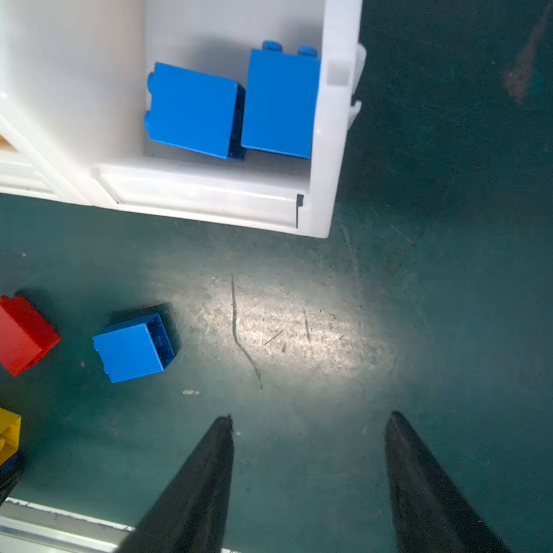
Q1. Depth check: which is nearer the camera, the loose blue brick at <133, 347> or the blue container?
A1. blue container

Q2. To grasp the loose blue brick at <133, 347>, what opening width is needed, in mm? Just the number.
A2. 43

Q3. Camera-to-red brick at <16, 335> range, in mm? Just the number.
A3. 199

